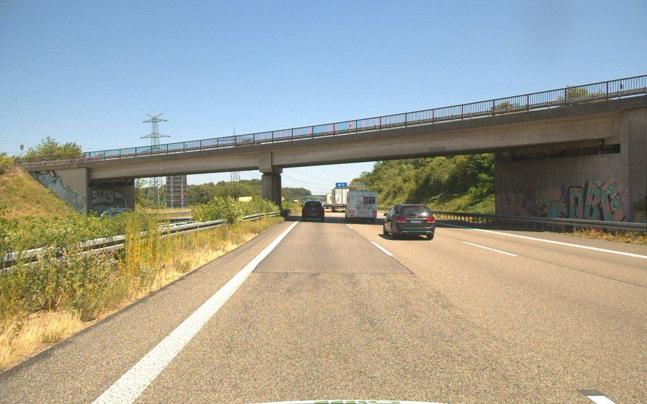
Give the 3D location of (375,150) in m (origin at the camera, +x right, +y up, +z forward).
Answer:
(3.55, 3.52, 41.45)

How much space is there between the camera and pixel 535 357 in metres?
5.46

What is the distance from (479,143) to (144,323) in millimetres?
31818

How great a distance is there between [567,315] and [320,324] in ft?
11.5

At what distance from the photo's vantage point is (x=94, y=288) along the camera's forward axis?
25.2 feet

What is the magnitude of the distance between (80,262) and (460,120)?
31006 mm

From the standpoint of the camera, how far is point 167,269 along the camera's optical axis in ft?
36.4

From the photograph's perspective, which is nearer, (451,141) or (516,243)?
(516,243)

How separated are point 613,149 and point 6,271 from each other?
33.1 m

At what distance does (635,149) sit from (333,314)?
86.6 ft

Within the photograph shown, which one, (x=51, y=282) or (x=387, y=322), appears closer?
(x=387, y=322)

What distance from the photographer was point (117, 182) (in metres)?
70.7

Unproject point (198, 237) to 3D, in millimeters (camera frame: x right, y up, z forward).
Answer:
(-4547, -1292, 19026)

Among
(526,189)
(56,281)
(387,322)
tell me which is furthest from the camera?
(526,189)

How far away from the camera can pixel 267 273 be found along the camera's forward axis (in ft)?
38.9

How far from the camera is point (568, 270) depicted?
12650mm

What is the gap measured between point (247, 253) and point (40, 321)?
9792mm

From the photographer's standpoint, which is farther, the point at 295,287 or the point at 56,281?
the point at 295,287

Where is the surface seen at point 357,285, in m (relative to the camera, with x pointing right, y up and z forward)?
(0.54, -1.56, 10.21)

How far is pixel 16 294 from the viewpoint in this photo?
718 cm

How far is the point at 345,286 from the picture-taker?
1009 centimetres

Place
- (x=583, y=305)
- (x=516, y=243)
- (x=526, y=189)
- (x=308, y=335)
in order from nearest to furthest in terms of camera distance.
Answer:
(x=308, y=335)
(x=583, y=305)
(x=516, y=243)
(x=526, y=189)

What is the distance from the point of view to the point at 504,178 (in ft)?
156
